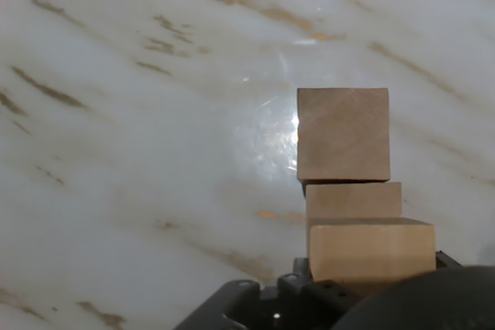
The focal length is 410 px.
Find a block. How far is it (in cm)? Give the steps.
Location: (344, 122)
Edge pixels: (343, 88), (343, 181)
Apparent span = 181 - 88 = 93 px
True span ≈ 5.9 cm
Distance = focal length × true span / apparent span = 410 × 5.9 / 93 = 26.0 cm
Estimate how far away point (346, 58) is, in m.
0.324
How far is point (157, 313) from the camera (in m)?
0.311
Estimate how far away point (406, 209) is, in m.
0.311
